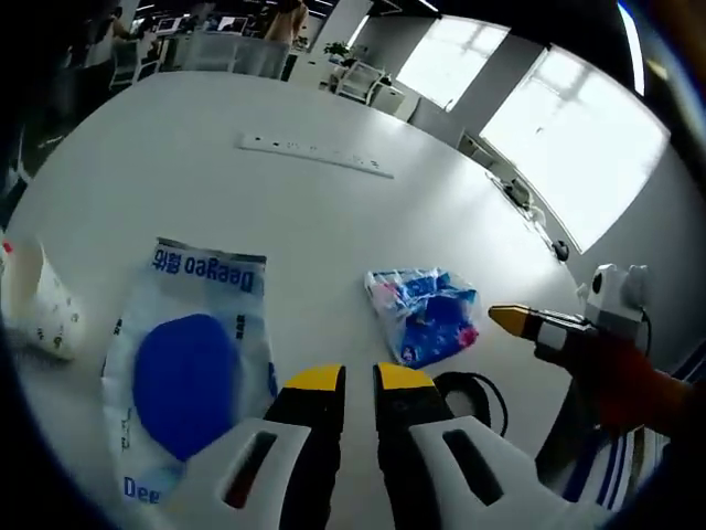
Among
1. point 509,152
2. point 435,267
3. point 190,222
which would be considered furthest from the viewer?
point 509,152

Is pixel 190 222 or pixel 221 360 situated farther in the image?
pixel 190 222

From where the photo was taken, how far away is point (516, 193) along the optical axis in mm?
1215

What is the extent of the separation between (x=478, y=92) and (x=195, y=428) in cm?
347.8

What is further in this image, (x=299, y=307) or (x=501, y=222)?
(x=501, y=222)

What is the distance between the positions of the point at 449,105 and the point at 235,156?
11.017 feet

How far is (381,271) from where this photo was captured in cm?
26.2

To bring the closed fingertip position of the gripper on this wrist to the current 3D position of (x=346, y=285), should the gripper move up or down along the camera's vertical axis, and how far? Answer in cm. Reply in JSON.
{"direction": "up", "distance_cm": 2.9}

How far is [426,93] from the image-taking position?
288.3 centimetres

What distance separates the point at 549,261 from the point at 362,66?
3.013 metres

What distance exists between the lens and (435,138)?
102.0cm

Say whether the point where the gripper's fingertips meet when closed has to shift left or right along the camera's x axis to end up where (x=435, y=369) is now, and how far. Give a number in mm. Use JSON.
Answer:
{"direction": "right", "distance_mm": 80}

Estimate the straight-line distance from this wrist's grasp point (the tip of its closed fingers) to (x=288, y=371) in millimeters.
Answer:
65

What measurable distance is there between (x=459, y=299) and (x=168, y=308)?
0.288m

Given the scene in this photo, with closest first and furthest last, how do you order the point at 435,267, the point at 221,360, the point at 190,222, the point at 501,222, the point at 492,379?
the point at 221,360 → the point at 190,222 → the point at 492,379 → the point at 435,267 → the point at 501,222

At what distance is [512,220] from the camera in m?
0.805

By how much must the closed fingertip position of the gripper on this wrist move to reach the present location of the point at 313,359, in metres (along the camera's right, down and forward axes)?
(-0.033, 0.024, 0.044)

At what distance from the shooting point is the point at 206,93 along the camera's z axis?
0.358 meters

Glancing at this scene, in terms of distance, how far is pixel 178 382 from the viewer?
99mm

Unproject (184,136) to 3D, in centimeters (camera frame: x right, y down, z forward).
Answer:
(-27.1, -19.6, 24.3)

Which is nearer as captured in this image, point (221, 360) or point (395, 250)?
point (221, 360)

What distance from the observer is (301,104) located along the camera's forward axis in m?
0.506

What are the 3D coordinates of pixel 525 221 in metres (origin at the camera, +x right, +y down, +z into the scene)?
(0.893, -0.225, 1.012)

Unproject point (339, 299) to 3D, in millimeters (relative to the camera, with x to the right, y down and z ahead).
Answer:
(-19, 34, 213)

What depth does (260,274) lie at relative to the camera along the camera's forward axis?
0.170 m

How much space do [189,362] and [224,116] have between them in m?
0.423

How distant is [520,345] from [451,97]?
3.521m
